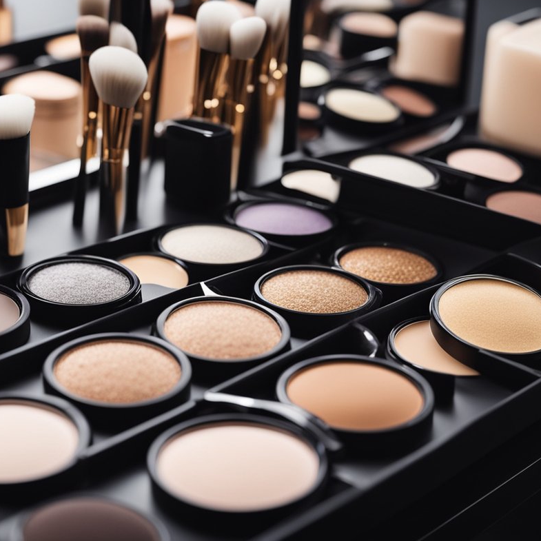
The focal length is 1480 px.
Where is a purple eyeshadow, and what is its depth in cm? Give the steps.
Pixel: (282, 219)
Opposite edges: (236, 215), (331, 222)
Apparent size = sqrt((331 - 236)^2 + (222 - 215)^2) = 95 px
True size: about 5.0 cm
Distance from the camera = focal length * true size / apparent size = 1480 * 5.0 / 95 = 77.9 cm
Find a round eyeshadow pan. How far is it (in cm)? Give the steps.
Pixel: (236, 466)
Opposite edges: (156, 464), (319, 468)
Apparent size = sqrt((319 - 156)^2 + (468 - 464)^2) = 163 px
True size: about 6.1 cm
Distance from the camera = focal length * true size / apparent size = 1480 * 6.1 / 163 = 55.4 cm
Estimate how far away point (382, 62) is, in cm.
95.5
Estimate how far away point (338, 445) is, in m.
0.559
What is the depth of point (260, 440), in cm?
57.1
